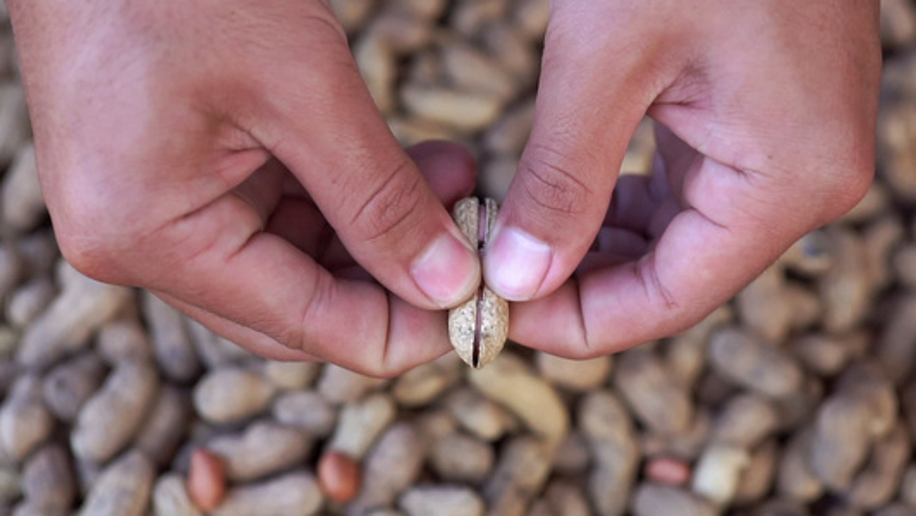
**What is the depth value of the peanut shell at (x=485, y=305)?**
Estimated at 35 cm.

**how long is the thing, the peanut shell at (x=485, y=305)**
Around 4 cm long.

